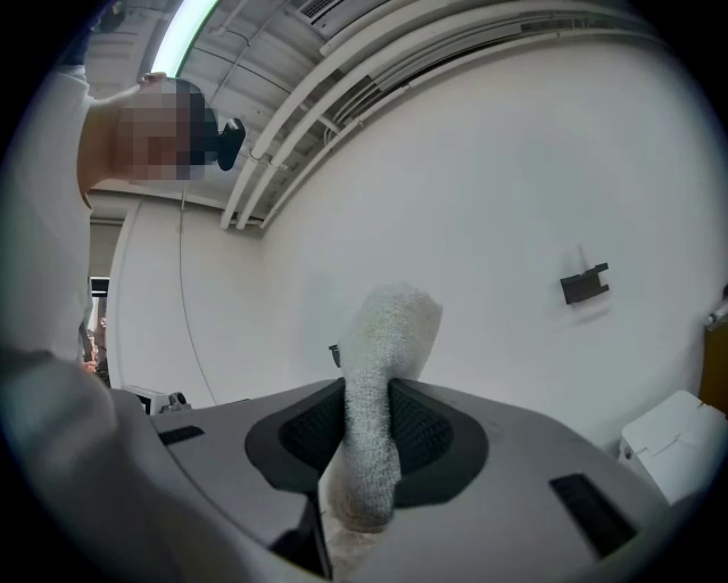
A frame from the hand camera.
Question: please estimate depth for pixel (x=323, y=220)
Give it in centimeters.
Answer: 129.1 cm

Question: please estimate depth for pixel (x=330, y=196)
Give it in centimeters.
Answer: 126.2 cm

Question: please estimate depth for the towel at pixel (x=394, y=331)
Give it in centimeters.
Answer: 11.0 cm

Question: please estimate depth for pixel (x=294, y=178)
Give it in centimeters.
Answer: 167.7 cm

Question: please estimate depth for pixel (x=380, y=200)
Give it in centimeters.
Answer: 97.8 cm

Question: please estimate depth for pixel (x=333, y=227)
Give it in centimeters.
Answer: 121.0 cm

